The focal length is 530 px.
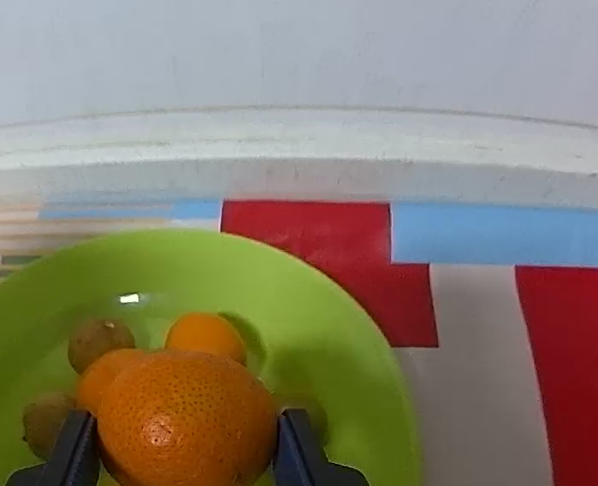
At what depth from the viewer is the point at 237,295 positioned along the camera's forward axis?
0.757ft

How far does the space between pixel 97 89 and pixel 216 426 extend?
205 millimetres

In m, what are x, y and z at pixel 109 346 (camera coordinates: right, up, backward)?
(-0.074, -0.041, -0.195)

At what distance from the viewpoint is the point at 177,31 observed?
22.5cm

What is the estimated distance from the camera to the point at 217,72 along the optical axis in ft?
0.790

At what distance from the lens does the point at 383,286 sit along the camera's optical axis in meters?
0.249

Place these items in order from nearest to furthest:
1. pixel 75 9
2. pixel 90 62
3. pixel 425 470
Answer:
pixel 425 470, pixel 75 9, pixel 90 62

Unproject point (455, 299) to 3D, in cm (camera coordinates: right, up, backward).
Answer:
(7.6, -2.5, -24.5)

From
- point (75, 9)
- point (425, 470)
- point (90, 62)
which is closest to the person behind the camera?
point (425, 470)

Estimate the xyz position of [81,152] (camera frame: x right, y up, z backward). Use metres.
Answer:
(-0.115, 0.051, -0.265)

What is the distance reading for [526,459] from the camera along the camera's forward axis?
0.620 feet

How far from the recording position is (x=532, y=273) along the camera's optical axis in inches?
9.97

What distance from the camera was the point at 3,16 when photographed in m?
0.211

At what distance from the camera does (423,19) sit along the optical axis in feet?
0.715

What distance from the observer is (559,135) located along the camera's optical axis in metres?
0.254

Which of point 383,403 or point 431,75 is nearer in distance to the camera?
point 383,403

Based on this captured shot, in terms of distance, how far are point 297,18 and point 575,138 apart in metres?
0.158

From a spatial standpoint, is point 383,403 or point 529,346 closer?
point 383,403

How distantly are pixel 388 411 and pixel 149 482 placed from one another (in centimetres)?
11.0

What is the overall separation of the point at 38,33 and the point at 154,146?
0.279 ft

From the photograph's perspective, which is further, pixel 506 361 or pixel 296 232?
pixel 296 232

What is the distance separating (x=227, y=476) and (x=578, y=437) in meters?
0.170

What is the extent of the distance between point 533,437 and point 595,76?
17.4cm
